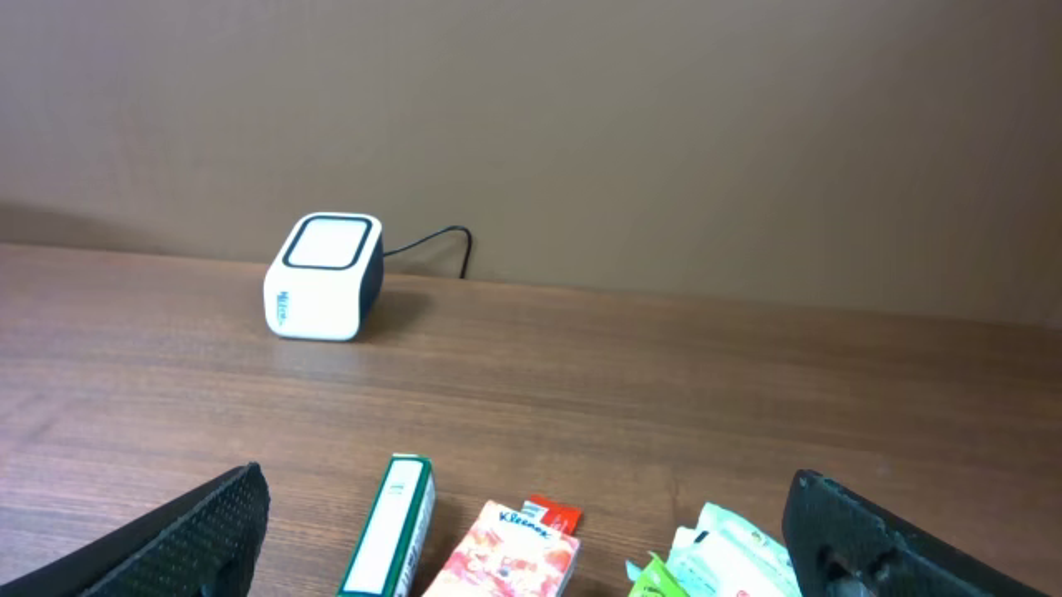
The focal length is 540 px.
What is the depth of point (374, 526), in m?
0.274
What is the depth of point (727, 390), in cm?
45.6
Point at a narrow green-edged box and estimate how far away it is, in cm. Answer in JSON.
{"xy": [382, 566], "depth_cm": 25.3}
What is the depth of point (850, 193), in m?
0.559
